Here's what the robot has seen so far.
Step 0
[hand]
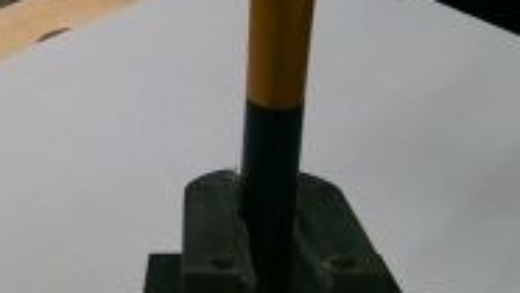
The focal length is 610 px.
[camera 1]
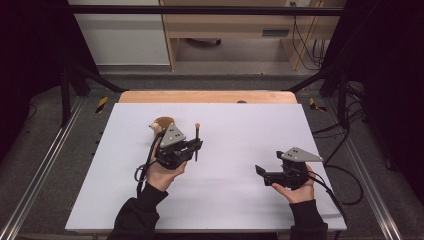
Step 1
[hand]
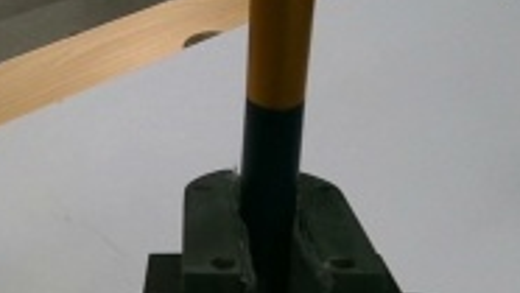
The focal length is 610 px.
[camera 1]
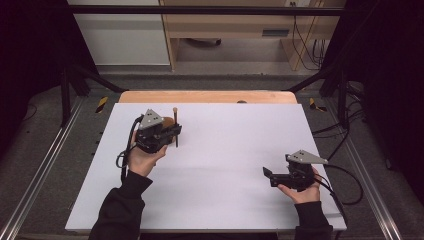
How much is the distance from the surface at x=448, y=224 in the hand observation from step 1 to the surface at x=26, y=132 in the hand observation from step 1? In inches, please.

Approximately 10.3 inches.

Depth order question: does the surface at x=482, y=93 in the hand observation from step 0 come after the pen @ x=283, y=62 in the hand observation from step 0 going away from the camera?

yes

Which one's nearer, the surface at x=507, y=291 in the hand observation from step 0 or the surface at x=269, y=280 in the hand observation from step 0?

The surface at x=269, y=280 in the hand observation from step 0 is the nearer one.

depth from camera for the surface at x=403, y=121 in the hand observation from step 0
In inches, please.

The depth is 15.8 inches.

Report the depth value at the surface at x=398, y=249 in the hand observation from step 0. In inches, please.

Around 12.5 inches.

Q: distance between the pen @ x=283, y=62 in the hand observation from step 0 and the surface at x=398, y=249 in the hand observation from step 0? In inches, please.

Looks like 10.1 inches.

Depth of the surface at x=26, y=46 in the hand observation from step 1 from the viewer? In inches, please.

It's 59.4 inches away.

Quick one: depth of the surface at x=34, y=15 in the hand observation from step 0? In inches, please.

Its depth is about 19.7 inches.

